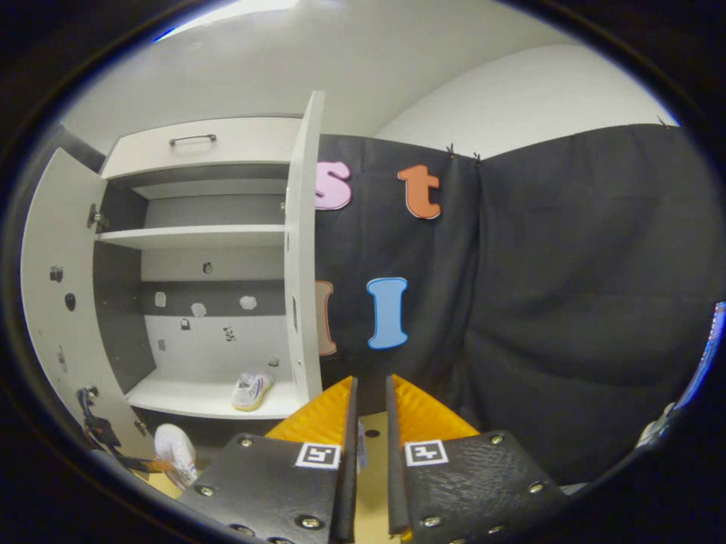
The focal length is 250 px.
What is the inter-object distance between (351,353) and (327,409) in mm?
808

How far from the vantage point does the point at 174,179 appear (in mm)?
431

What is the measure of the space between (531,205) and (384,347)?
2.794ft

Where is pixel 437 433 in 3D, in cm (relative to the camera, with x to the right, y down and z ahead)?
(3.0, 7.6, 7.8)

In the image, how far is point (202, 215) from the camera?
0.64 m

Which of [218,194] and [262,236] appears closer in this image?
[262,236]

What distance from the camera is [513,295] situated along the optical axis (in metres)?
0.77

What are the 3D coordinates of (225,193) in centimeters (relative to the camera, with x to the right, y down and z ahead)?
(-42.5, -27.8, 64.0)

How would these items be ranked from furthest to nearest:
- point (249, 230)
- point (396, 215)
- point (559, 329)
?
point (396, 215)
point (559, 329)
point (249, 230)

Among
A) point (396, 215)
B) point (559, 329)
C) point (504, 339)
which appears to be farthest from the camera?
point (396, 215)

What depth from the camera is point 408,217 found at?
947 mm

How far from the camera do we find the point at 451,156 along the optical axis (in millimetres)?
1103

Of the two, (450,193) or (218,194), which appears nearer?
(218,194)

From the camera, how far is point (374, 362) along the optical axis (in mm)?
884

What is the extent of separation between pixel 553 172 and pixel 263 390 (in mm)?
1249

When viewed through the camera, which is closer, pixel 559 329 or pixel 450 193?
pixel 559 329

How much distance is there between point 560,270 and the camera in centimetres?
62.1

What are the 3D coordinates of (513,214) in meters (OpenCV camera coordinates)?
(0.604, -0.269, 0.831)

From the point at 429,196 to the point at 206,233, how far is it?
877 mm

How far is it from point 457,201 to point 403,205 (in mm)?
260

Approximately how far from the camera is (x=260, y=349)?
0.69m

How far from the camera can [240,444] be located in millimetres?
60

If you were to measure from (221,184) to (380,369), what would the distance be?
0.90 meters
